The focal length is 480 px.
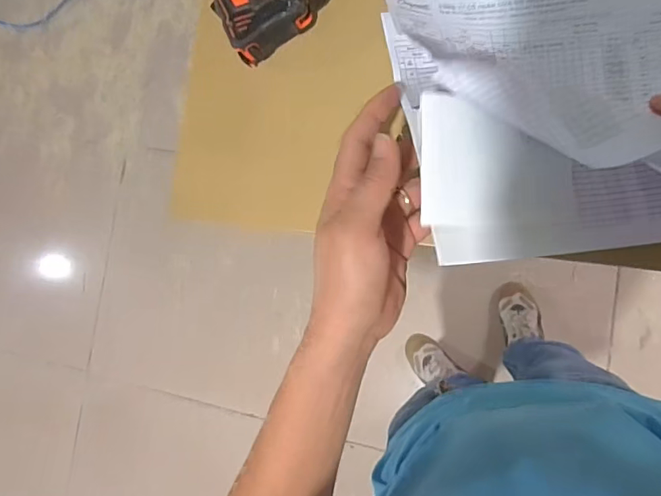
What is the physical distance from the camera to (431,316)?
4.713 ft

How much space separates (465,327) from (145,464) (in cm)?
120.0

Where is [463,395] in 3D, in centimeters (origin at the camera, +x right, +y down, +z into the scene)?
(15.4, 16.8, 56.1)

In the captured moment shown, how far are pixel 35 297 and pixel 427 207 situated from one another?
1874mm

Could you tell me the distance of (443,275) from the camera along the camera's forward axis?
1.417 m

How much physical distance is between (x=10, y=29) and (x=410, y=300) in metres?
1.792

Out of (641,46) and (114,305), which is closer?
(641,46)

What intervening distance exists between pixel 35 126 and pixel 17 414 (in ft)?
3.518

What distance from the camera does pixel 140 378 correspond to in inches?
67.02

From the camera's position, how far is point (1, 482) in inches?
74.34

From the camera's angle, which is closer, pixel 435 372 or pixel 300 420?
pixel 300 420

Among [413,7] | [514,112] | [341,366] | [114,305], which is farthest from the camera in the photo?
[114,305]

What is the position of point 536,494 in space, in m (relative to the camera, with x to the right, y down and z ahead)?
(0.126, 0.149, 0.299)

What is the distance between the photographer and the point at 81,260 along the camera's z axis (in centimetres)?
175.8

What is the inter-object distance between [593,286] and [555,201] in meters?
1.132

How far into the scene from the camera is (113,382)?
1712mm

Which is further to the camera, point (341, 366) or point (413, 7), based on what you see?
point (413, 7)

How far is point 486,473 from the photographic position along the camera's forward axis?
33.8 centimetres

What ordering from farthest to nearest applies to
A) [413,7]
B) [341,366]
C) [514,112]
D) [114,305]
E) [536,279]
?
[114,305] > [536,279] > [413,7] > [341,366] > [514,112]

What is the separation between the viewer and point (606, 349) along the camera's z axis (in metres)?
1.309

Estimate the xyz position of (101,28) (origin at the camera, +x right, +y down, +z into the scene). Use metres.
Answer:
(-0.839, -0.809, 1.770)

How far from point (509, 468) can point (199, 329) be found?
57.85 inches

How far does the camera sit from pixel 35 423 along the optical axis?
182.0 cm
